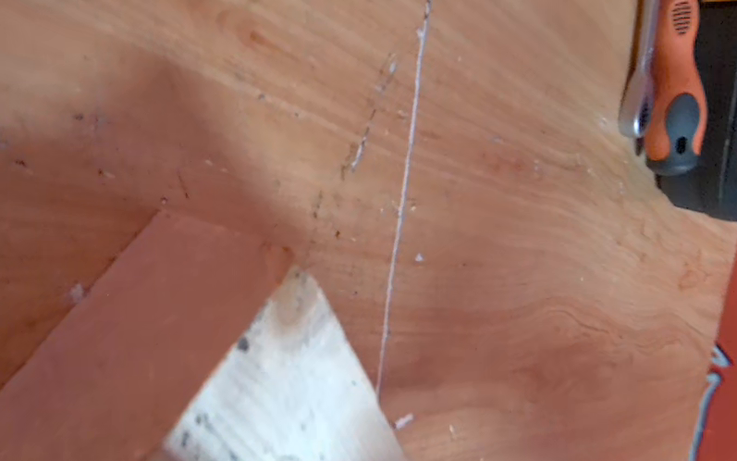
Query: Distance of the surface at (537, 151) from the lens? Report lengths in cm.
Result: 26.0 centimetres
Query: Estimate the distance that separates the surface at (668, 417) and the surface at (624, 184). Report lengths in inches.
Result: 10.7 inches
